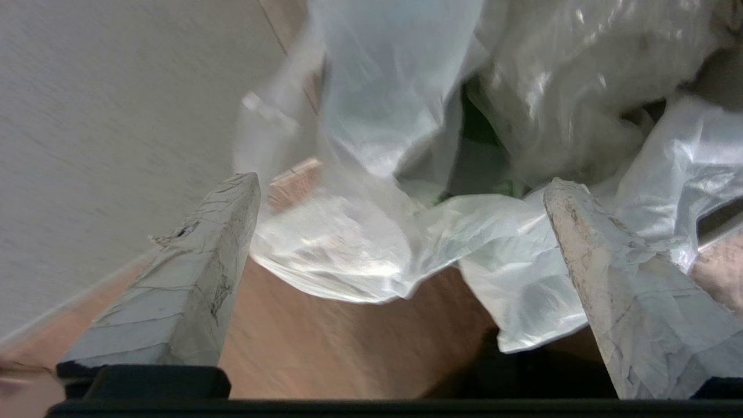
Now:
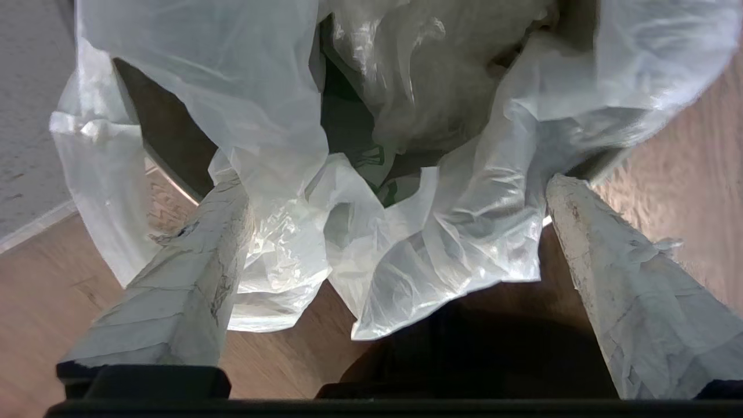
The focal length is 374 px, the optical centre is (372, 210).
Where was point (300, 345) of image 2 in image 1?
[382, 365]
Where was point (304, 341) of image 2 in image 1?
[386, 362]
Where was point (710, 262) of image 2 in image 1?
out of view
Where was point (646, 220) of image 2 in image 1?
out of view
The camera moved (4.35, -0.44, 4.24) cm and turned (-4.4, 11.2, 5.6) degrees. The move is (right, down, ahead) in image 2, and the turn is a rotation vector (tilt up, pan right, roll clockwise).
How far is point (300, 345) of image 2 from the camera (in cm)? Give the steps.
Match in image 1: (382, 365)
Lens distortion: small
With the camera's turn undone = (382, 365) rotated by (4.4, -11.2, -5.6) degrees = (323, 336)
Parallax in x = 323 − 300 = 23 px
Pixels from centre = 323 − 372 = -49 px
Depth = (focal length × move right − pixels from centre × move ahead) / parallax = (374 × 4.35 − (-49) × 4.24) / 23 = (1626.9 − (-207.76)) / 23 = 1834.66 / 23 = 79.8 cm
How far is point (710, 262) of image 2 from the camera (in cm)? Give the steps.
Match in image 1: out of view, so can't triangulate
Estimated depth ≈ 45.7 cm
